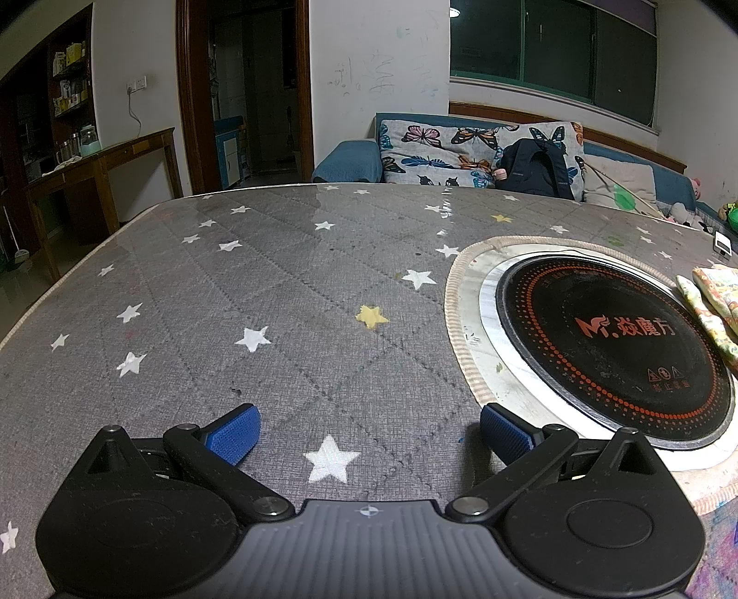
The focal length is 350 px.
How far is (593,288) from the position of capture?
0.813 ft

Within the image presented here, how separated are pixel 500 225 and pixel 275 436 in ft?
1.008

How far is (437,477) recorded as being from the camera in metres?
0.126

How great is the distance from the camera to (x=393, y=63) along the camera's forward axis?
1.400 m

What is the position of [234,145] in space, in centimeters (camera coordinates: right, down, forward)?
(-121.3, -159.6, 260.2)

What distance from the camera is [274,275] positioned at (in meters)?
0.253

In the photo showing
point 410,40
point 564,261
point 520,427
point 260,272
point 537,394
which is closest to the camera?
point 520,427

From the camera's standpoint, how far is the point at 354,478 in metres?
0.126

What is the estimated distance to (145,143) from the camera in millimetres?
1364

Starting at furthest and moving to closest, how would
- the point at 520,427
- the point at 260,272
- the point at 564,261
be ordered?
1. the point at 564,261
2. the point at 260,272
3. the point at 520,427

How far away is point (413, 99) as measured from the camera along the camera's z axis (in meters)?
1.511

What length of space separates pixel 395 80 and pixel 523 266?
5.564 feet

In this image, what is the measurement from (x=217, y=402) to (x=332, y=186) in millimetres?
374

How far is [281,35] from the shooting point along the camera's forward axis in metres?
2.522

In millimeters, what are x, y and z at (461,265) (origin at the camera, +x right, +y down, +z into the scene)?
(73, -48, 266)

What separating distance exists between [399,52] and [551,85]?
1316 mm

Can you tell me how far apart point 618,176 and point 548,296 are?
70.44 inches

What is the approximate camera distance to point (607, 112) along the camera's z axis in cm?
142.3

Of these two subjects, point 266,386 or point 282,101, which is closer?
point 266,386

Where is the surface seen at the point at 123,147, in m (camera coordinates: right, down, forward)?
(-1.211, -0.873, 1.198)

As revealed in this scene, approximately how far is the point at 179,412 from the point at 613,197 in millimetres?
1943

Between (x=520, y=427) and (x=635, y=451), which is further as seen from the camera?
(x=520, y=427)

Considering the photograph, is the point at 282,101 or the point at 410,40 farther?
the point at 282,101
